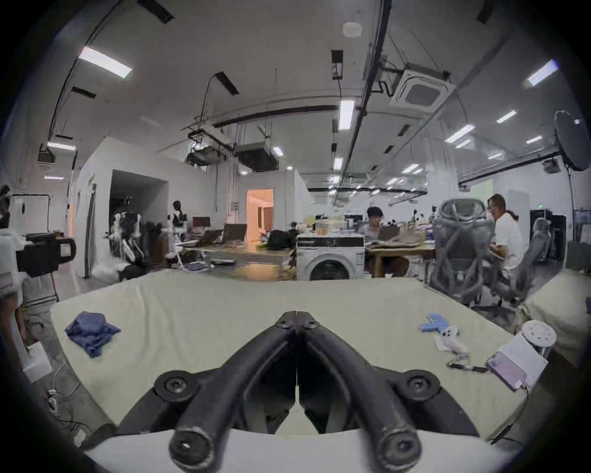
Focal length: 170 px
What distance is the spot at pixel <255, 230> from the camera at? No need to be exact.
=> The depth is 676 centimeters.
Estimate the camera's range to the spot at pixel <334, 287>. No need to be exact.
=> Around 103 centimeters.
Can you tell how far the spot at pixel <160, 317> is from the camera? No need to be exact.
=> The spot at pixel <160, 317> sits about 52 centimeters away.
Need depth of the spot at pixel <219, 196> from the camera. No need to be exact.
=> Somewhere near 608 centimeters.
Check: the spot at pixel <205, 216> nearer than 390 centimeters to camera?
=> No
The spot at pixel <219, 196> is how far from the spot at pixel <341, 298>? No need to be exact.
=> About 637 centimeters, straight-line.
